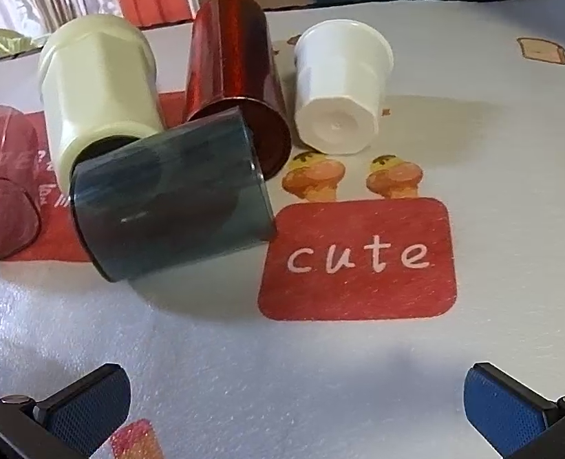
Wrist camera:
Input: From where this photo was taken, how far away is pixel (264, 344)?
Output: Pixel (264, 344) sits about 22.3 cm away.
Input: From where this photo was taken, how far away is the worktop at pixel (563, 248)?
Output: The worktop at pixel (563, 248) sits about 22.8 cm away.
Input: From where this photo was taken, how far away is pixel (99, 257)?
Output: Pixel (99, 257) sits about 23.2 cm away.
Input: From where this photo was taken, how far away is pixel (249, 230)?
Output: Pixel (249, 230) sits about 24.6 cm away.
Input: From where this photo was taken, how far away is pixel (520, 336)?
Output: Pixel (520, 336) sits about 20.2 cm away.
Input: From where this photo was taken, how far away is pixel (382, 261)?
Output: Pixel (382, 261) sits about 24.3 cm away.
